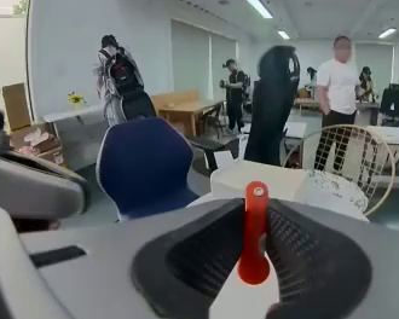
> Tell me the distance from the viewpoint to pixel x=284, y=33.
3.80 meters.
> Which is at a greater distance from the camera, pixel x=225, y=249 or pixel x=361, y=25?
Pixel x=361, y=25.
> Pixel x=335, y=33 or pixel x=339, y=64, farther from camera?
Pixel x=335, y=33.
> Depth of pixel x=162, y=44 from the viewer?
3.16 meters.
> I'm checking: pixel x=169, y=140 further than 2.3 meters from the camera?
No.
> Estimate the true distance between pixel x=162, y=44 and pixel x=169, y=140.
3.08 meters.
